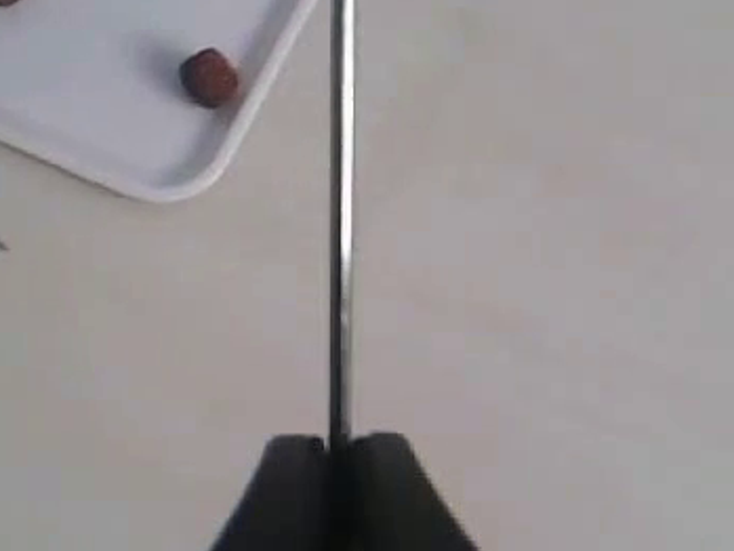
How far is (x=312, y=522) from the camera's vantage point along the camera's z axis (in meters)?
0.096

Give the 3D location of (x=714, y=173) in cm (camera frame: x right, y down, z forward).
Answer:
(15.4, -4.6, 46.8)

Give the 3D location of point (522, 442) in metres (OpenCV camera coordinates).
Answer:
(0.064, 0.069, 0.435)

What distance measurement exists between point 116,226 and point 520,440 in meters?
0.197

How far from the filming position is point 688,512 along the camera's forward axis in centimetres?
42.9

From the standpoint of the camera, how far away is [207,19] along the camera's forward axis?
479 millimetres

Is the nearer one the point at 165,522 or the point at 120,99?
the point at 165,522

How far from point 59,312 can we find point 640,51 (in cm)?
28.8

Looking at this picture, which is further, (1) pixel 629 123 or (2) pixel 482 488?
(1) pixel 629 123

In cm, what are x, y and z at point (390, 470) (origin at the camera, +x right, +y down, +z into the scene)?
(0.2, 2.0, 10.7)

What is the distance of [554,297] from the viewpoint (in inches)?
17.76

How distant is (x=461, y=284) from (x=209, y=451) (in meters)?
0.128

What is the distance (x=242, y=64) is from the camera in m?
0.473

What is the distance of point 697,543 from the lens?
1.398ft

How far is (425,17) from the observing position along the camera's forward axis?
19.10 inches

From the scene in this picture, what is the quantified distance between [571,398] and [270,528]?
1.179 feet

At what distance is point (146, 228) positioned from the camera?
0.455 m

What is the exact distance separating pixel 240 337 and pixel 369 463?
339mm

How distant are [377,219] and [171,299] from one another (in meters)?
0.097

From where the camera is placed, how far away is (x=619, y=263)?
1.495ft

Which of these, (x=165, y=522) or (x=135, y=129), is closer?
(x=165, y=522)
